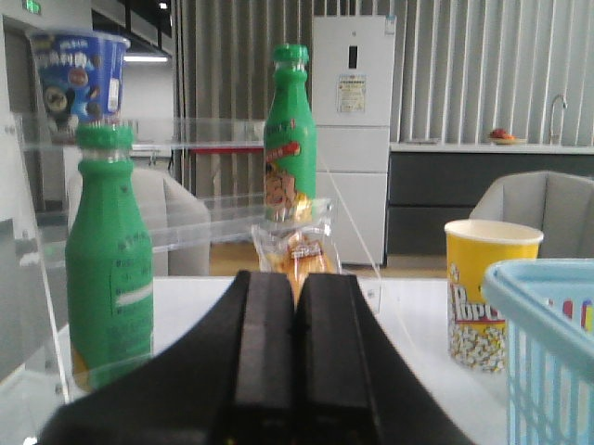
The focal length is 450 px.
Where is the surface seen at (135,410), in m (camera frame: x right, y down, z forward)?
(-0.022, 0.029, 0.063)

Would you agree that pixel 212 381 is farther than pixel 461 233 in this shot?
No

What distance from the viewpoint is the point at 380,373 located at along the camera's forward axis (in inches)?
3.06

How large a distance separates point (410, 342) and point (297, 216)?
28.2cm

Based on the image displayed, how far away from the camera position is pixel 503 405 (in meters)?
0.529

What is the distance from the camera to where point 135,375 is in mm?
71

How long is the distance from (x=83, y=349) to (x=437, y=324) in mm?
558

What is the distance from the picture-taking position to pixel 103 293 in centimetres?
35.1

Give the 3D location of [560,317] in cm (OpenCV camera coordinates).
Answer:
(17.7, 7.8, 30.9)

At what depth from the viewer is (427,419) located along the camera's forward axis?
6.7cm

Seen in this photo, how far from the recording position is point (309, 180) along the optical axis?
558 mm

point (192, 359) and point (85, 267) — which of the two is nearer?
point (192, 359)

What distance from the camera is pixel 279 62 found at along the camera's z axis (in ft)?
1.740

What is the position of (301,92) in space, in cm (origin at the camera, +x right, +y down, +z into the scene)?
(0.4, -13.1, 54.5)

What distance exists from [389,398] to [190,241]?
41.8cm

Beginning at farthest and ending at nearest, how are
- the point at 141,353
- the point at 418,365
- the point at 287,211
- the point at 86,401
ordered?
1. the point at 418,365
2. the point at 287,211
3. the point at 141,353
4. the point at 86,401

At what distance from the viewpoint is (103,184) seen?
1.152 feet

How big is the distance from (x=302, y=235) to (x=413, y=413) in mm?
460

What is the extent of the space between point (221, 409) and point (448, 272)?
0.604 m

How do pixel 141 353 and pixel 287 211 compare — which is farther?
pixel 287 211

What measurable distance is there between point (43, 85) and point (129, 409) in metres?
0.471

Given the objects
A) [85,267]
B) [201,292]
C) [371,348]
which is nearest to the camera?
[371,348]

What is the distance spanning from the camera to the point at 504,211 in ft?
6.040
